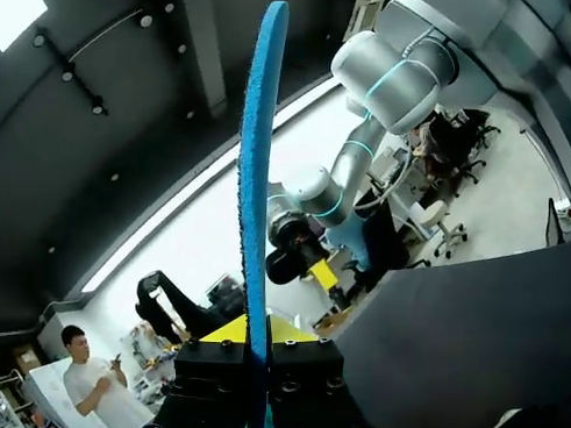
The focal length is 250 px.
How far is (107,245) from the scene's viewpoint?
8.581ft

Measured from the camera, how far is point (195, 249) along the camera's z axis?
3049 millimetres

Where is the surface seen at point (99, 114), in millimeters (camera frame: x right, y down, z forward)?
(-1699, -962, 1668)

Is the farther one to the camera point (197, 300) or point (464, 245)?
point (197, 300)

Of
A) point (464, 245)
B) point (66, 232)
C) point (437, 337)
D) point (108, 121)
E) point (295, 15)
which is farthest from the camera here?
point (295, 15)

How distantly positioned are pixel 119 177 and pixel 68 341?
2304 mm

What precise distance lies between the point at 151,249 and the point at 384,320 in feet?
10.43

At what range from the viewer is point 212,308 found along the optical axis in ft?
8.15

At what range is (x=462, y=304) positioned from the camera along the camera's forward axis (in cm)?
43.7

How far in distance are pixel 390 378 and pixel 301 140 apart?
3.54 metres

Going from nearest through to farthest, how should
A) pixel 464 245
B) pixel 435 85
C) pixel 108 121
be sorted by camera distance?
pixel 435 85
pixel 464 245
pixel 108 121

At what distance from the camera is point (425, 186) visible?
10.475 feet

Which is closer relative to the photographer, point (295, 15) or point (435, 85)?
point (435, 85)

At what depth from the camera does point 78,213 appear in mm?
2521

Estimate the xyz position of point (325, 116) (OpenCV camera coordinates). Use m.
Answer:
(0.676, -1.597, 3.811)

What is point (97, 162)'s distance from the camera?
2.28m

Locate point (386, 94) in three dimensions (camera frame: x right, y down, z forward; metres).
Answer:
(0.164, -0.187, 0.333)

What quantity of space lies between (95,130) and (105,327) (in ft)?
9.02

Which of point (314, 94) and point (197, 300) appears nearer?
point (197, 300)

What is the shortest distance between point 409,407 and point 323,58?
4.73 metres

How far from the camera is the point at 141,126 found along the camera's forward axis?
8.226 ft

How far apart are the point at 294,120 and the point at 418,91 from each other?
12.049 ft

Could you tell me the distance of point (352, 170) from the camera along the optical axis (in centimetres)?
66.7
